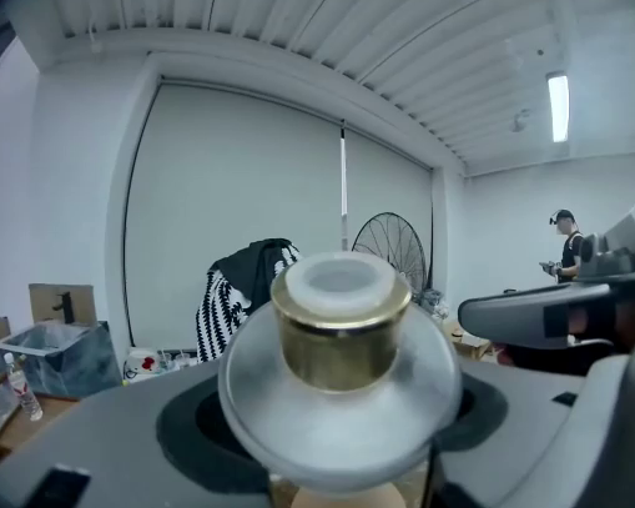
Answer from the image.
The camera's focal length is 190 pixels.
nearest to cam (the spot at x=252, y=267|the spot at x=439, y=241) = spot at x=252, y=267
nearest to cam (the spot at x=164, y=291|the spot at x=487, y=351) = spot at x=164, y=291
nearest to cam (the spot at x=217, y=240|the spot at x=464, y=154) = spot at x=217, y=240
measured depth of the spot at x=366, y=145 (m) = 1.9
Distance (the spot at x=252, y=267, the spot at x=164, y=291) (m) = 0.8
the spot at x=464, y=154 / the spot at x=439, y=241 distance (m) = 1.6
